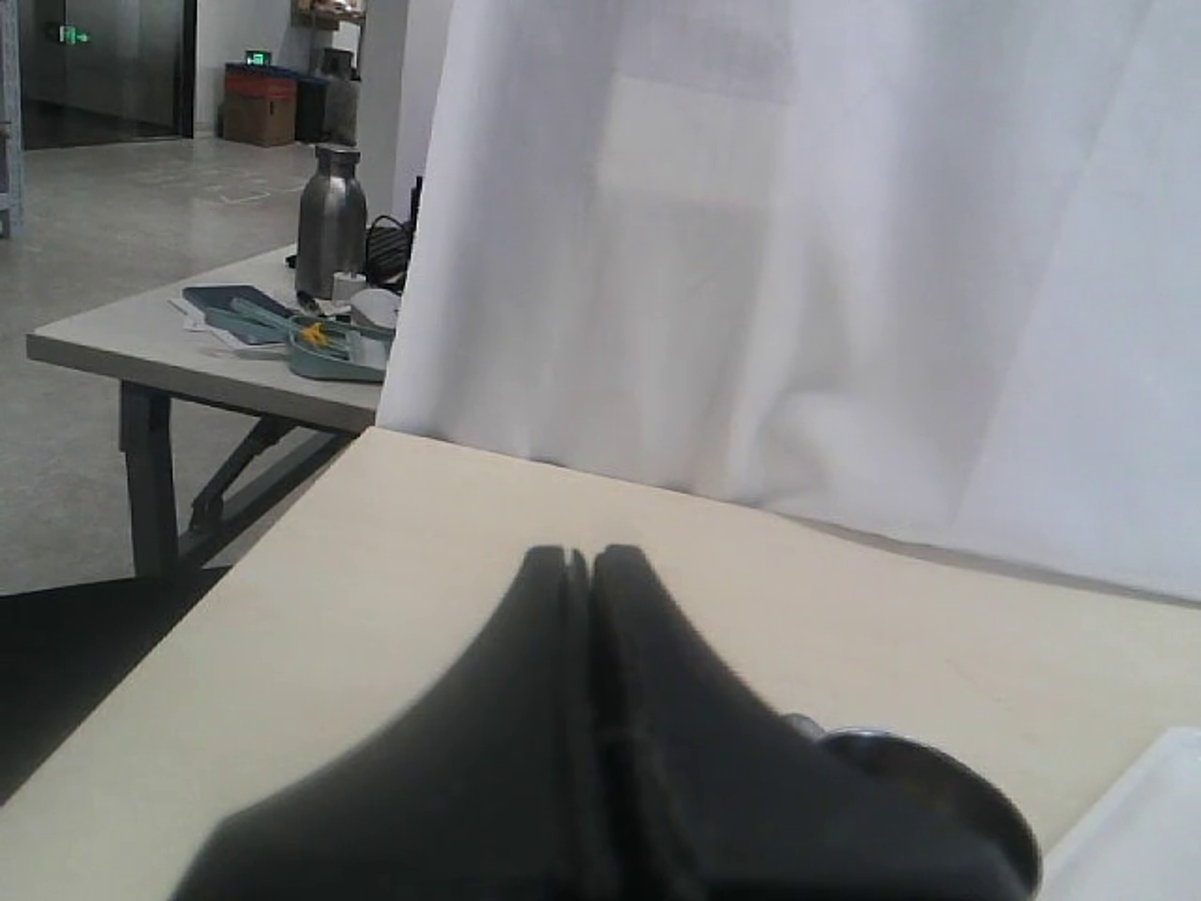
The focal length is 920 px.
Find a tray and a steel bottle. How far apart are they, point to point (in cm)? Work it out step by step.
Tray: pixel (1149, 826), depth ≈ 44.8 cm
Steel bottle: pixel (329, 222), depth ≈ 114.9 cm
Offset across the image ≈ 73.6 cm
Depth offset = 114.9 - 44.8 = 70.1 cm
Total distance = √(offset across the image² + depth offset²) = √(73.6² + 70.1²) = 101.6 cm
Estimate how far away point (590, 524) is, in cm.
65.4
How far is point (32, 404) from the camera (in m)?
2.232
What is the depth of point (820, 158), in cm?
64.6
